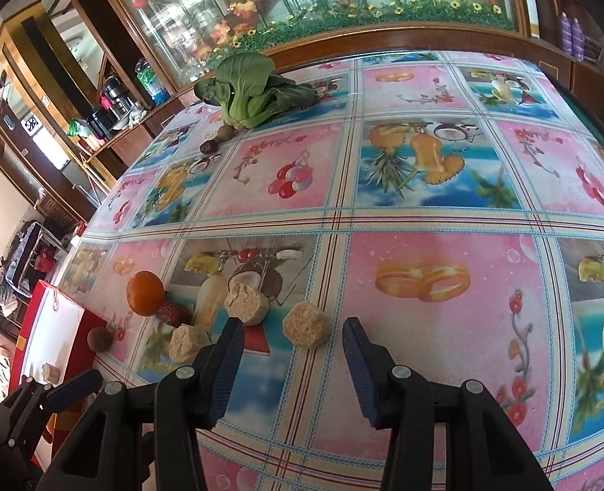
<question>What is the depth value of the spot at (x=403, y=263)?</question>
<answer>130 millimeters</answer>
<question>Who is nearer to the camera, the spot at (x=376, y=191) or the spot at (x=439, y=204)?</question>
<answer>the spot at (x=439, y=204)</answer>
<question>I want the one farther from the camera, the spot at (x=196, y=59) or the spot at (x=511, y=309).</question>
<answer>the spot at (x=196, y=59)</answer>
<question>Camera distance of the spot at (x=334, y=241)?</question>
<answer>153 millimeters</answer>
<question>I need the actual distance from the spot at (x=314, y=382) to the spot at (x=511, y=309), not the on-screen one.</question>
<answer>106 millimeters</answer>
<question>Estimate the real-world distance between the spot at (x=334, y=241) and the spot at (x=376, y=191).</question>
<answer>48 millimeters</answer>
